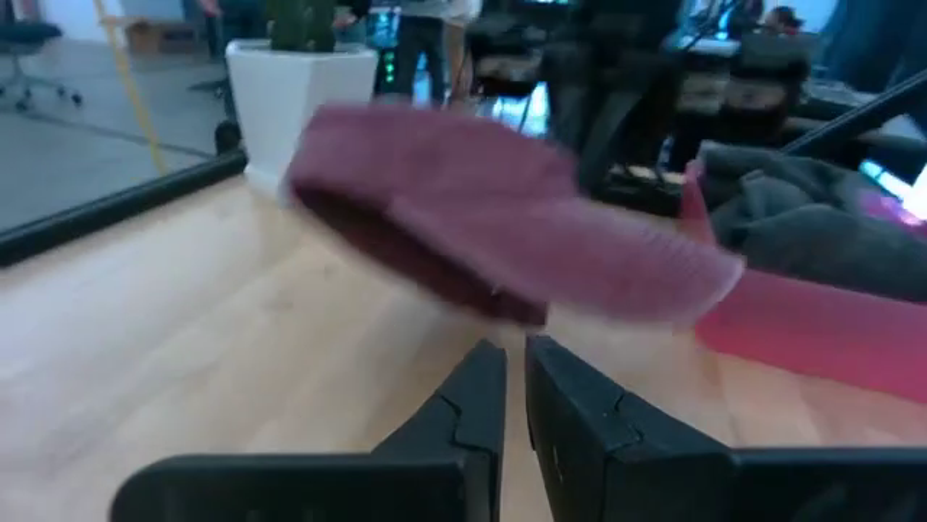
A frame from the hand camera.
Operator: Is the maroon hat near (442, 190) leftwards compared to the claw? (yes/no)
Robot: yes
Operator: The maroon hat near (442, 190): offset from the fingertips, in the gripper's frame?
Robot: left 2.0 centimetres, up 2.2 centimetres, forward 7.7 centimetres
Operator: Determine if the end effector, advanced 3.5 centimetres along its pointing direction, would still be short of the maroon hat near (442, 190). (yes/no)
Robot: yes
